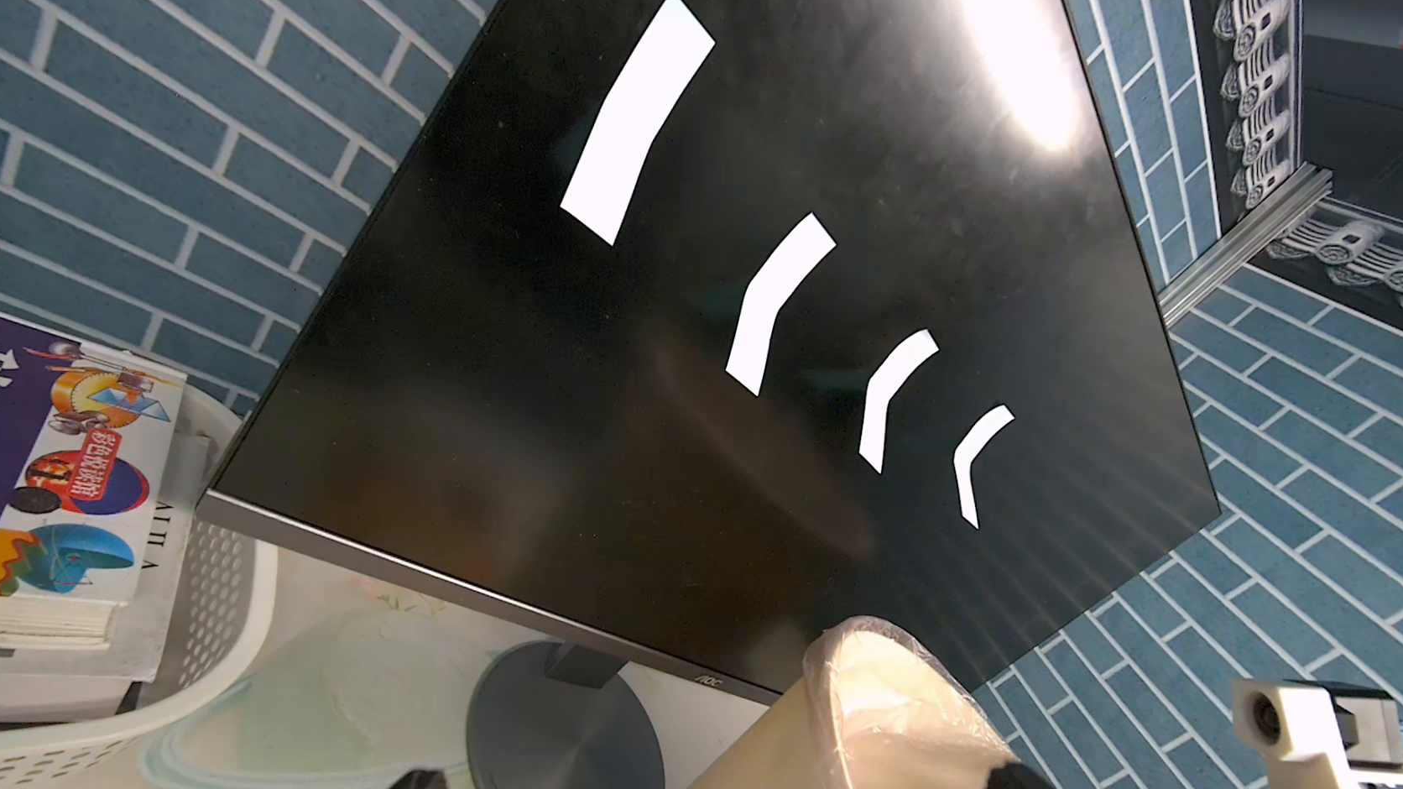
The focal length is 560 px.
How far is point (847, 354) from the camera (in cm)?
28.0
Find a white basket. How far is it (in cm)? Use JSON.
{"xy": [226, 578], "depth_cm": 34.3}
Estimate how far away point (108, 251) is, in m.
0.416
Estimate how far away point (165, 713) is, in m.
0.269
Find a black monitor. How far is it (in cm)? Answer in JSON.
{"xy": [730, 368], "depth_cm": 26.7}
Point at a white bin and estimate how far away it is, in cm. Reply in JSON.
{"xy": [876, 749], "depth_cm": 38.0}
